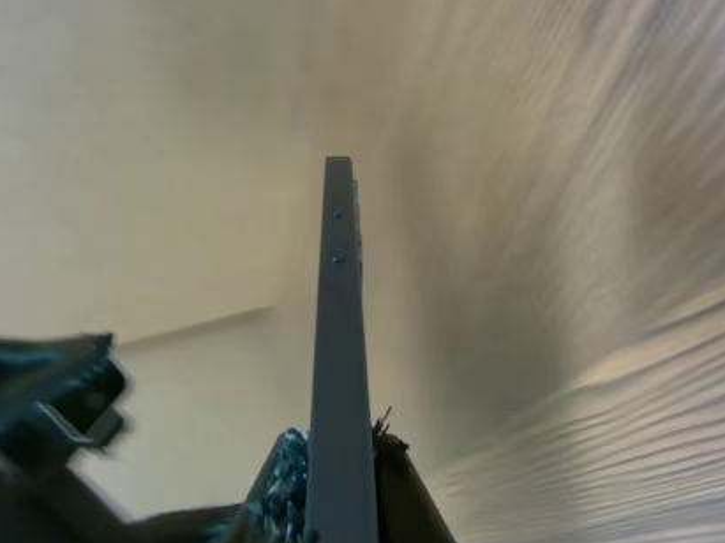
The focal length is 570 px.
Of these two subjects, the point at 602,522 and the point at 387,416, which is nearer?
the point at 602,522

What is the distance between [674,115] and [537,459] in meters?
0.23

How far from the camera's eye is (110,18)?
1.438 ft

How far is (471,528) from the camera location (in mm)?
485

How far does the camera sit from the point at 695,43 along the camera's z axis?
207mm

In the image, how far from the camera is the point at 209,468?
35.38 inches

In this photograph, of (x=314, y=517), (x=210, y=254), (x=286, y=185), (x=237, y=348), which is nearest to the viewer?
(x=314, y=517)

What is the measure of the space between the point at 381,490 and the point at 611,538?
31.3 centimetres

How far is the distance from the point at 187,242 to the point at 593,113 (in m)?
0.58

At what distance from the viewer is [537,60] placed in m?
0.28

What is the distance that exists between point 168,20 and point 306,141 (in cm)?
19.3

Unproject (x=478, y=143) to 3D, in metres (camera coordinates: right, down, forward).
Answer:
(0.069, -0.076, 0.338)

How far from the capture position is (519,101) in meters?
0.30

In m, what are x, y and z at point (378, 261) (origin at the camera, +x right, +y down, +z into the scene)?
(0.014, -0.009, 0.519)

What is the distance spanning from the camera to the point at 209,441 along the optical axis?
920mm

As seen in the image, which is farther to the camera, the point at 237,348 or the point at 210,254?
the point at 237,348

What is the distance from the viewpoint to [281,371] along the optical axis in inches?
39.73

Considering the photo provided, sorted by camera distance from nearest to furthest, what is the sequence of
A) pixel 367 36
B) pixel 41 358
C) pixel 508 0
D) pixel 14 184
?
1. pixel 41 358
2. pixel 508 0
3. pixel 367 36
4. pixel 14 184

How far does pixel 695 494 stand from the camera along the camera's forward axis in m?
0.26

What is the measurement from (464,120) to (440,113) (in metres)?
0.03

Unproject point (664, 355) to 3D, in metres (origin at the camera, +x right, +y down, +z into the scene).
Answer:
(0.135, 0.037, 0.258)

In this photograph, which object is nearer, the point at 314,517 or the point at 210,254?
the point at 314,517

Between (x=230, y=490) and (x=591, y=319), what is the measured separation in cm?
74.8
